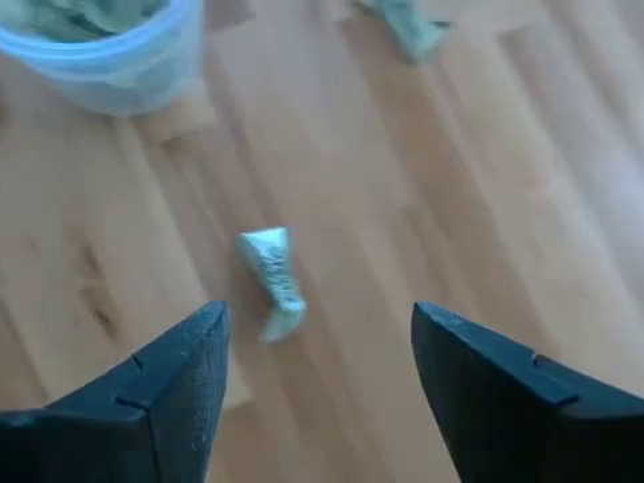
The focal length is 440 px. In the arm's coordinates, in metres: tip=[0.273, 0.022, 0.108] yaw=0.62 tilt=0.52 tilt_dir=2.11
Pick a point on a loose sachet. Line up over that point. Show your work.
Loose sachet: pixel (273, 279)
Going straight down, the gripper lands at: (293, 315)
Offset right in the picture ≈ -0.011 m
Offset up in the picture ≈ 0.018 m
Picture right, in the arm's axes = (cos(yaw), sin(yaw)) = (cos(0.62), sin(0.62)) = (0.814, 0.581)
Picture up, in the arm's axes = (-sin(yaw), cos(yaw)) = (-0.581, 0.814)
Move = offset right × picture right + offset up × picture up = -0.011 × (0.814, 0.581) + 0.018 × (-0.581, 0.814) = (-0.019, 0.008) m
New position = tip + move = (0.273, 0.022) + (-0.019, 0.008) = (0.254, 0.030) m
Length of the move = √((-0.019)² + 0.008²) = 0.021 m
Lined up before moving (within 0.02 m)? 0.021 ≥ 0.02, so no
